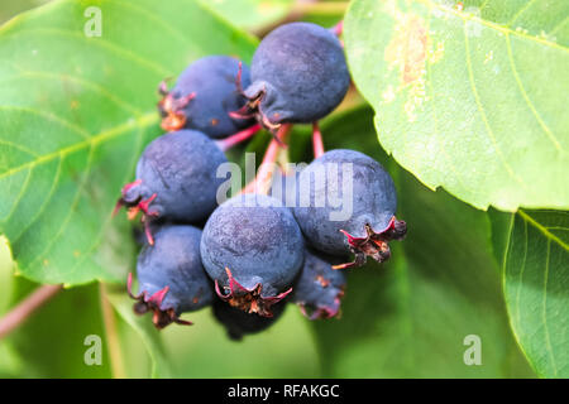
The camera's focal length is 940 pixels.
please estimate depth for the dried calyx crown near (x=248, y=297)
I need it in centimetres. Digits only. Answer: 8.9
Could you work out the distance between the cluster of blue berry near (x=252, y=222) and the blue berry near (x=252, y=251)? I need it in centimetres. Digits only. Answer: 0.3
How far off is the dried calyx crown near (x=248, y=297) from pixel (x=400, y=25)? I need it in centimetres. Digits only. Answer: 3.1
Length of the straight line joining the red stem near (x=268, y=163) and pixel (x=568, y=91)? I need it in centimetres. Digits only. Answer: 3.1
distance from camera to the red stem near (x=268, y=163)? I need it in centimetres. Digits only. Answer: 9.9
What's the length of the vector from pixel (x=530, y=181) to pixel (x=471, y=248)? I need it in centimetres. Digits only. Answer: 2.9
